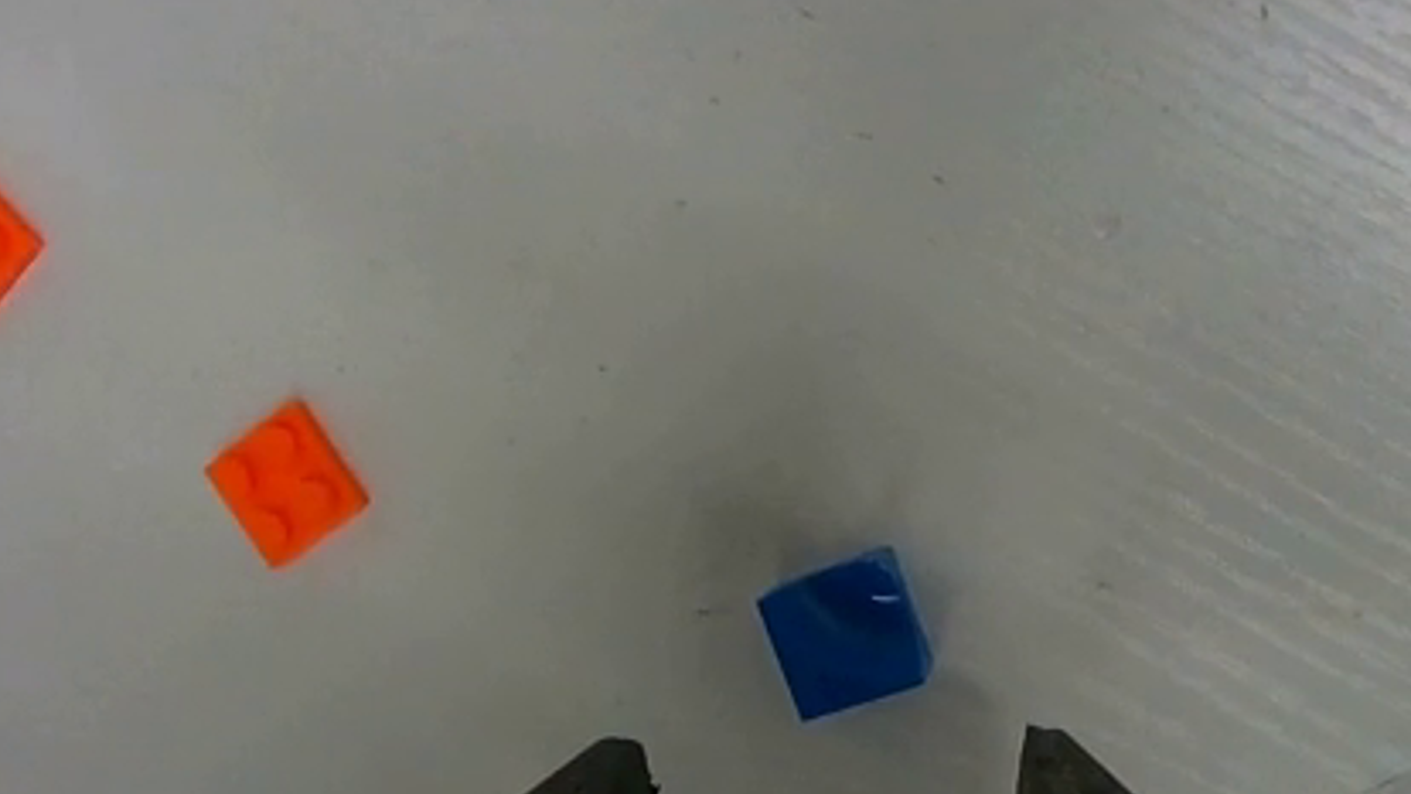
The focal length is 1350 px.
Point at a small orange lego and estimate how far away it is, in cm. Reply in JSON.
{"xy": [284, 478], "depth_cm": 17.4}
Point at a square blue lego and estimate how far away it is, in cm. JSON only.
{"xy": [846, 632], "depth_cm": 16.0}
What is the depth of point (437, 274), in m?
0.165
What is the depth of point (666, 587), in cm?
16.9
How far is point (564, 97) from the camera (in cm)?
15.8
